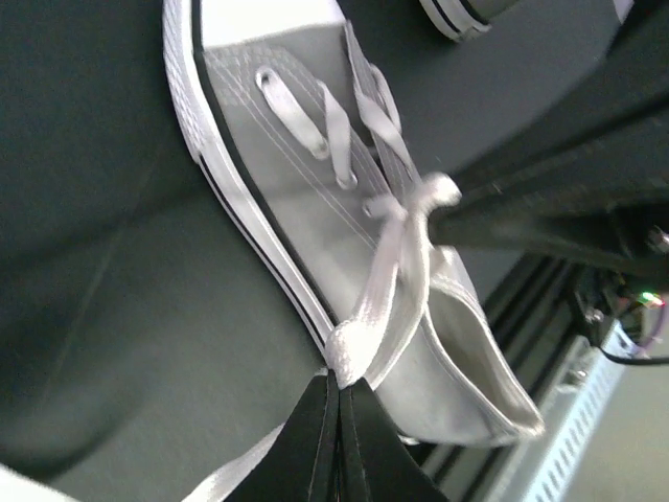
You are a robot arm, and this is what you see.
(1) Where in the image do you see a shoe, and how far from the camera (in m)?
Solution: x=303, y=167, 0.165 m
